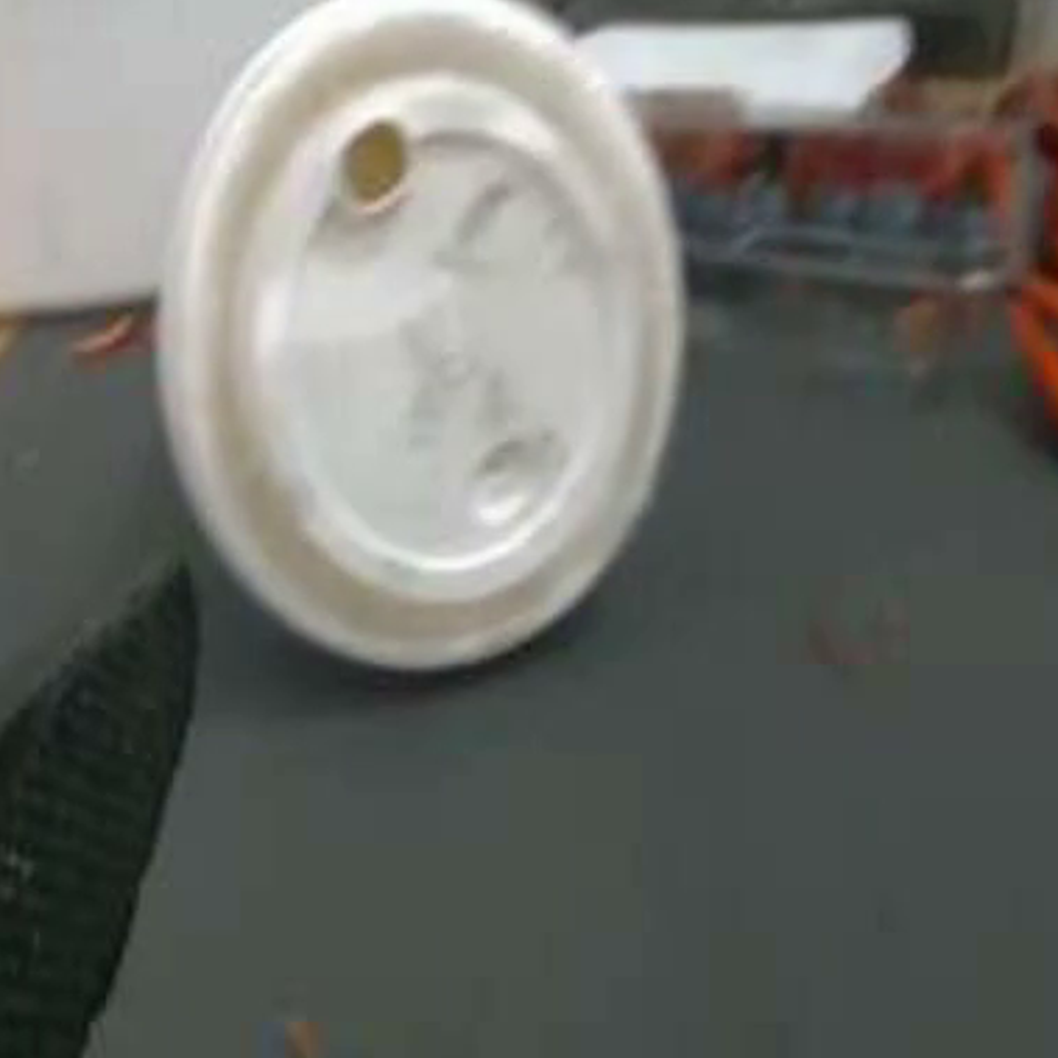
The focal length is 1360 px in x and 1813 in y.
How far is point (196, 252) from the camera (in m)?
0.217
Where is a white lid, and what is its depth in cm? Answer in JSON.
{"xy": [422, 261], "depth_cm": 22.6}
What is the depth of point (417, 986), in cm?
19.0
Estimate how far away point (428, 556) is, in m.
0.232
